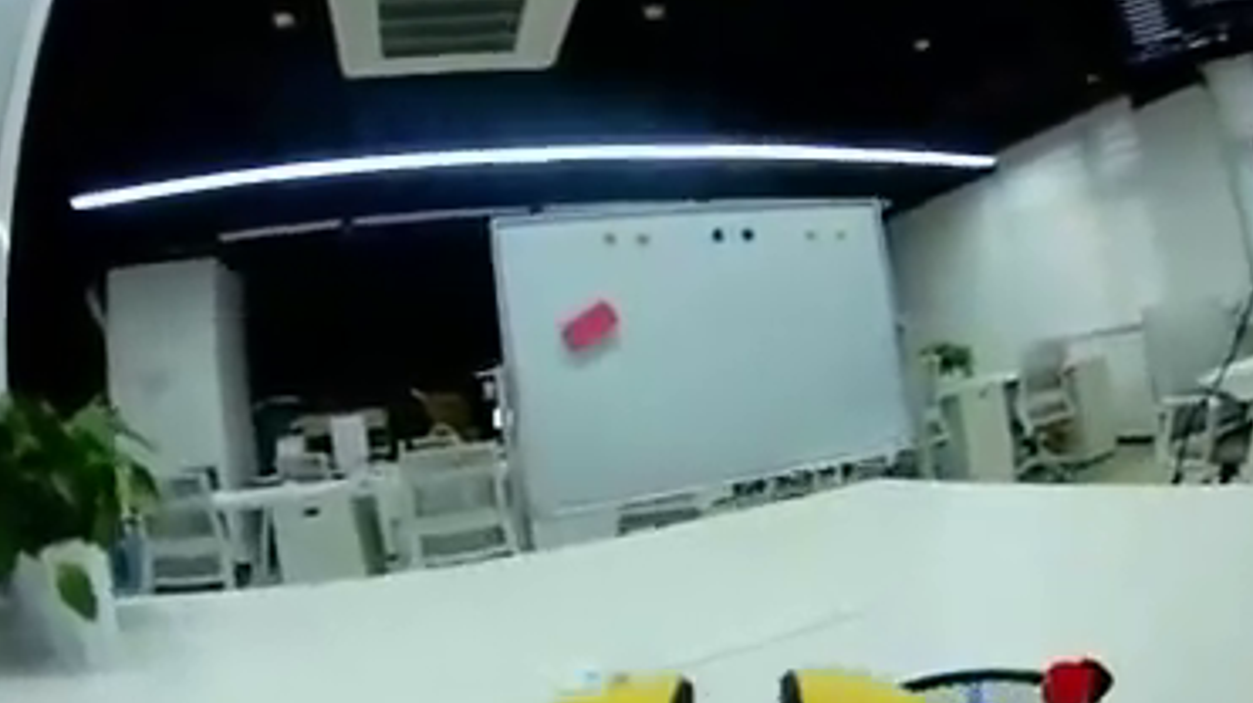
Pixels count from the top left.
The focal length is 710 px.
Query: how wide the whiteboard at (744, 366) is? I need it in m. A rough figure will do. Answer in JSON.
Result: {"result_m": 0.6}
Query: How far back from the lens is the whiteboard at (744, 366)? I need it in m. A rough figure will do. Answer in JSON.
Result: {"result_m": 1.5}
